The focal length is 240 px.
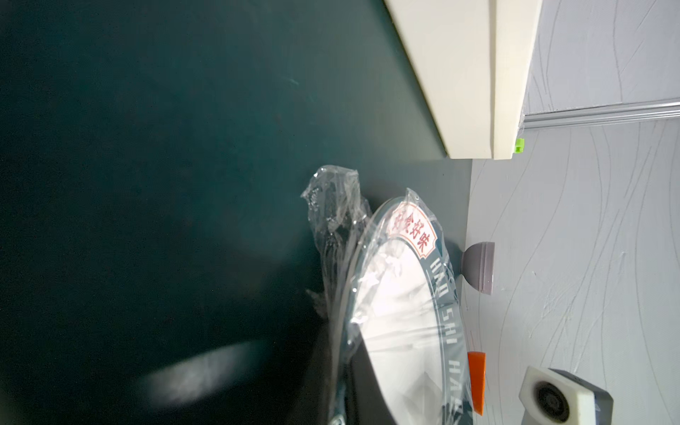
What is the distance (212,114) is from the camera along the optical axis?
59 mm

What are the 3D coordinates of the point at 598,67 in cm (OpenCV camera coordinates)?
(59.2, -29.7, 53.8)

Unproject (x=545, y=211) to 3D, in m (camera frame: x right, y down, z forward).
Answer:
(0.530, 0.009, 0.605)

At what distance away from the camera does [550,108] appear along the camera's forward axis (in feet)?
2.025

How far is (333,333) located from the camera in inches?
3.17

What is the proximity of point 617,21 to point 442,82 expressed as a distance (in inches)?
26.42

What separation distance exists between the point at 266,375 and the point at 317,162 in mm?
72

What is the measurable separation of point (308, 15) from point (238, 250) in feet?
0.263

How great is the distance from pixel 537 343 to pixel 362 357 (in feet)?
2.328

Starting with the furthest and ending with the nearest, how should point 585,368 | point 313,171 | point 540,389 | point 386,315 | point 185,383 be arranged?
point 585,368 → point 540,389 → point 386,315 → point 313,171 → point 185,383

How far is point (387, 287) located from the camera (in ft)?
0.441

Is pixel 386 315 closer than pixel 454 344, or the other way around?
pixel 386 315

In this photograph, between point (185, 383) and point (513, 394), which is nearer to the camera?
point (185, 383)

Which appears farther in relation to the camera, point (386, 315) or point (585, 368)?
point (585, 368)

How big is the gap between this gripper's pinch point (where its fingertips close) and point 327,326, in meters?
0.012

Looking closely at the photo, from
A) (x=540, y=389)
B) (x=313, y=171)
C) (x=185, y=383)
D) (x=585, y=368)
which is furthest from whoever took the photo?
(x=585, y=368)

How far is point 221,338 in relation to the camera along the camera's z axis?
0.214 ft

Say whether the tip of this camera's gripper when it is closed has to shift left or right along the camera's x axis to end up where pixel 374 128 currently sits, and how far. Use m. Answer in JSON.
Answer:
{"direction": "right", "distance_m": 0.021}

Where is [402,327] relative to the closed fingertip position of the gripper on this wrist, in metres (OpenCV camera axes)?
(0.040, 0.020, 0.054)

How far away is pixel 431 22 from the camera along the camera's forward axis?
5.46 inches

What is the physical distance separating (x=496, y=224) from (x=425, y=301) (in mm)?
601

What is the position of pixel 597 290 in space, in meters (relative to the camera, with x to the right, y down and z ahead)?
(0.577, 0.173, 0.527)

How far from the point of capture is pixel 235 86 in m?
0.064

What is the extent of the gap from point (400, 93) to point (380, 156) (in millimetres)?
52

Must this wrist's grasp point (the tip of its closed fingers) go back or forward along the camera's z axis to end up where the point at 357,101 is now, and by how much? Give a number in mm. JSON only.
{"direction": "forward", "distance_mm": 22}

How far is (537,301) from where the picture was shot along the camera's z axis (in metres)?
0.571

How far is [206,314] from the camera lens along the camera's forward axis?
6.1 cm
